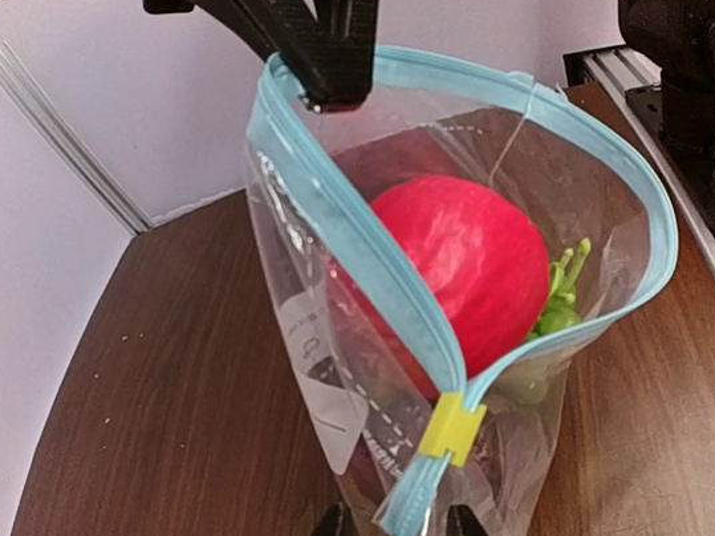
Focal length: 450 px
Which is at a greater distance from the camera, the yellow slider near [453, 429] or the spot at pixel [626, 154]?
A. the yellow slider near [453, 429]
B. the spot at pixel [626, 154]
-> B. the spot at pixel [626, 154]
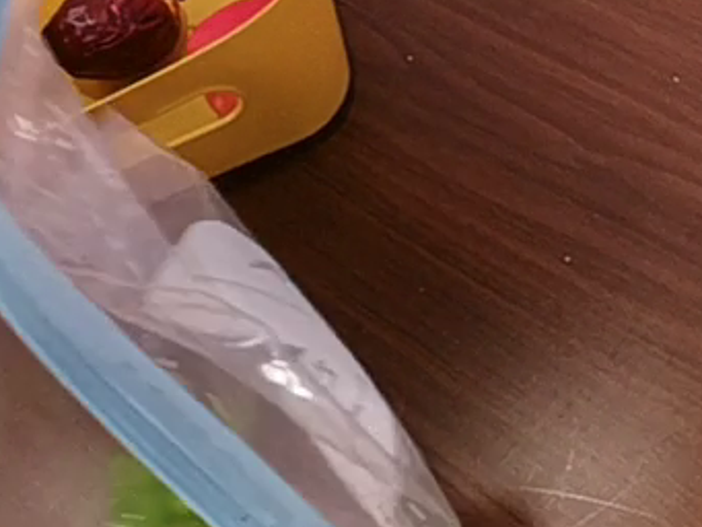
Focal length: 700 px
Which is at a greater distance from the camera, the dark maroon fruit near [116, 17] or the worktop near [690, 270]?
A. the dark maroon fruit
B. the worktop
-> A. the dark maroon fruit
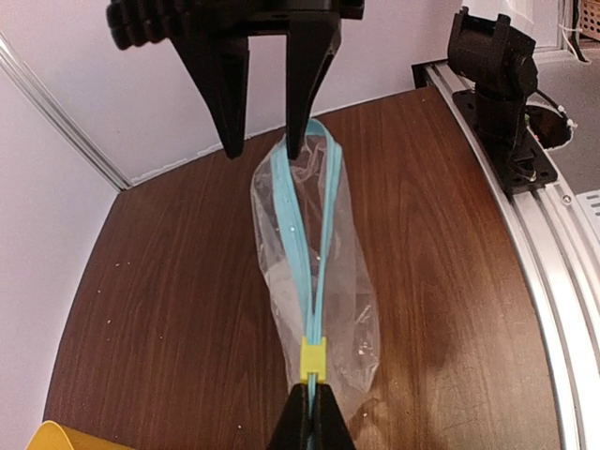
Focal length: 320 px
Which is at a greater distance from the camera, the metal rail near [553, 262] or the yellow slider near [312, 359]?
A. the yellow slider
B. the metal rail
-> B. the metal rail
